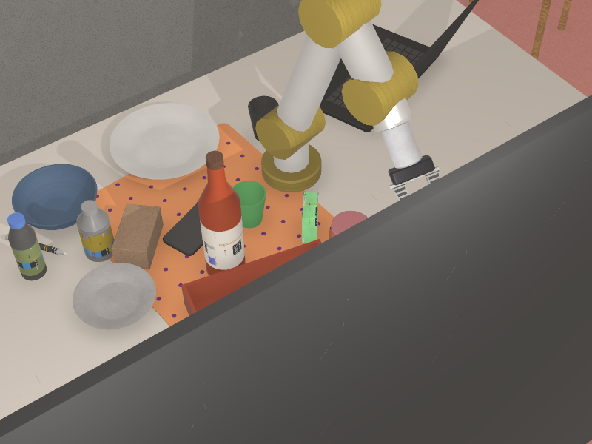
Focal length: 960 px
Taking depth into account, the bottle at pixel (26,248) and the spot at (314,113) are 2.0 feet apart.
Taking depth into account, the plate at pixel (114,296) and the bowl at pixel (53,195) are 1.0 feet apart.
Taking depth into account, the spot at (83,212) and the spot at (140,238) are 0.4 feet apart.
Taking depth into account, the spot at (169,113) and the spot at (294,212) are 1.3 feet apart.
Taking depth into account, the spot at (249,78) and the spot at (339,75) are 0.7 feet apart.
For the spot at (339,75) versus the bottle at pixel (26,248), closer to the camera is the bottle at pixel (26,248).
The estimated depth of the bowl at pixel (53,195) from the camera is 6.5 feet.
